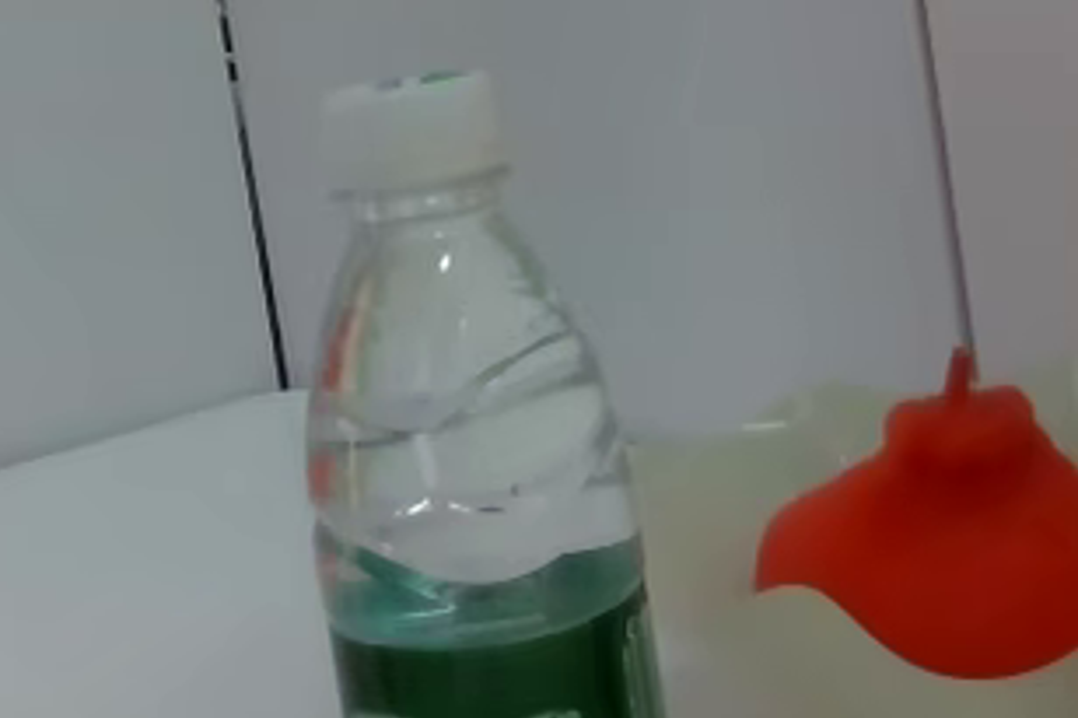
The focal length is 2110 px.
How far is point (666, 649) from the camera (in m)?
0.500
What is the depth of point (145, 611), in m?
0.699
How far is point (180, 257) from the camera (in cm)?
97.7
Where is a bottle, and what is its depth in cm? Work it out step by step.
Location: (488, 583)
Endpoints: (314, 531), (629, 480)
Size in pixels = √((629 − 314)² + (531 − 480)²) = 319 px
Physical size ≈ 5.9 cm
Depth = focal length × physical size / size in pixels = 2110 × 5.9 / 319 = 39.0 cm
